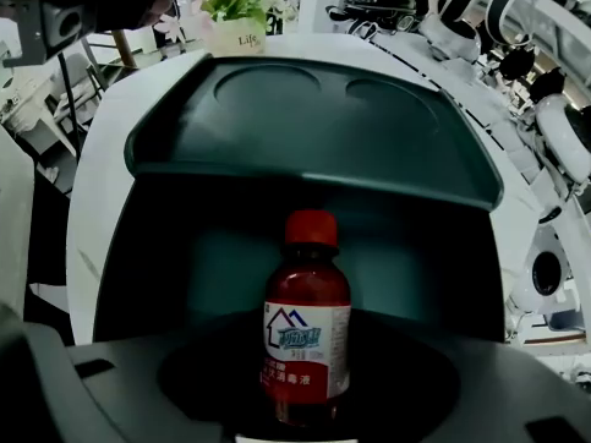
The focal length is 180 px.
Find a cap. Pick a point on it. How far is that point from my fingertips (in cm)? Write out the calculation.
Where the fingertips would meet: pixel (295, 309), depth ≈ 10.7 cm
Cap: pixel (313, 222), depth ≈ 9.7 cm
Forward = object depth - fingertip depth = 9.7 - 10.7 = -1.0 cm
Right of the fingertips ≈ 1.1 cm
Down from the fingertips ≈ -5.3 cm
Distance = sqrt(forward^2 + right^2 + down^2) = sqrt((-1.0)^2 + 1.1^2 + (-5.3)^2) = 5.5 cm
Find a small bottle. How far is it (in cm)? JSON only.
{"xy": [317, 322], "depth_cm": 7.8}
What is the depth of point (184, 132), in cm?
10.2
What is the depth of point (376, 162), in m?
0.104
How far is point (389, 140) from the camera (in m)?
0.113
